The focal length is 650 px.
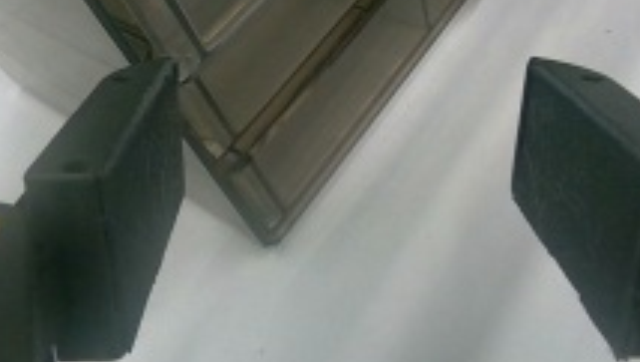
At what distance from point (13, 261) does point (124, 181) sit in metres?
0.015

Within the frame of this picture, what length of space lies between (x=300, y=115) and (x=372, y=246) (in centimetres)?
3.8

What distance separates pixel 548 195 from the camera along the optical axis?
90 mm

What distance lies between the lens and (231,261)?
0.174 metres

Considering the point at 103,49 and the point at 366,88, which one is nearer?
the point at 103,49

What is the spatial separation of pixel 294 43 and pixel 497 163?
63 mm

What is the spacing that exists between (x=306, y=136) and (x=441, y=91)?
0.047 m

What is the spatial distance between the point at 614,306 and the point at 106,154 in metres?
0.062

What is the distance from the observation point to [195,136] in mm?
133

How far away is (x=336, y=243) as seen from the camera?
0.169 meters

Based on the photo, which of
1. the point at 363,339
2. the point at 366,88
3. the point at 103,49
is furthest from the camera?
the point at 366,88

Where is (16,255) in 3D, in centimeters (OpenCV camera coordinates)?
(-3.0, 0.7, 6.3)

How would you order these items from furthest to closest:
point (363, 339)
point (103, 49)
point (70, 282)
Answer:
point (363, 339) > point (103, 49) > point (70, 282)

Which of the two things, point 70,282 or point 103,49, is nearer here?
point 70,282

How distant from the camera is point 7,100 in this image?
23.4 centimetres

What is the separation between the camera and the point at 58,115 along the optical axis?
8.73 inches

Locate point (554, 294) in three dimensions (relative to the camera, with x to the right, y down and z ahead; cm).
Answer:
(5.2, 2.5, 14.8)

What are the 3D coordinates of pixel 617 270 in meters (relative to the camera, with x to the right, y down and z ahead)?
(0.035, 0.010, 0.078)

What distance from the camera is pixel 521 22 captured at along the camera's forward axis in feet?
0.628

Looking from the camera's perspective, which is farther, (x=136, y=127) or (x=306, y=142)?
(x=306, y=142)

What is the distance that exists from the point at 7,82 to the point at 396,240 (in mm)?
165

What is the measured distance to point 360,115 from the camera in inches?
7.00

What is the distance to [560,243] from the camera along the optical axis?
89 mm
